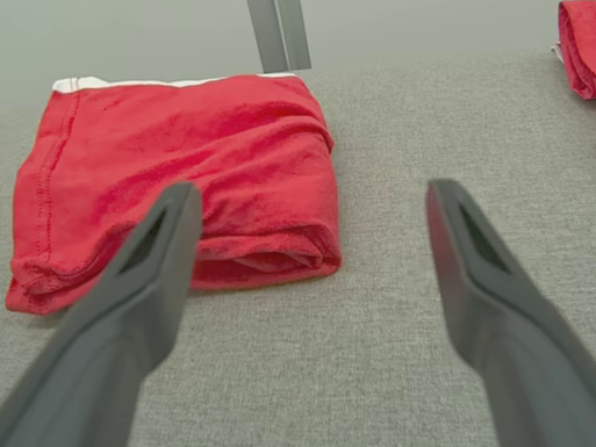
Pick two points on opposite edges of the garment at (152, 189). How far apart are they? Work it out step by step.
True size ~ 16.4 cm
Edges: (13, 198), (335, 178)
Size in the image = sqrt((335 - 13)**2 + (198 - 178)**2) = 323 px
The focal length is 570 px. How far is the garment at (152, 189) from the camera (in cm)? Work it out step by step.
Distance = focal length * true size / size in the image = 570 * 16.4 / 323 = 28.9 cm
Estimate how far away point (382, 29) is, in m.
0.813
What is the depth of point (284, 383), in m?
0.234
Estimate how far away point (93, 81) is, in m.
0.382
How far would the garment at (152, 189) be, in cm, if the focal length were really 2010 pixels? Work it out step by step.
Distance = focal length * true size / size in the image = 2010 * 16.4 / 323 = 102.1 cm
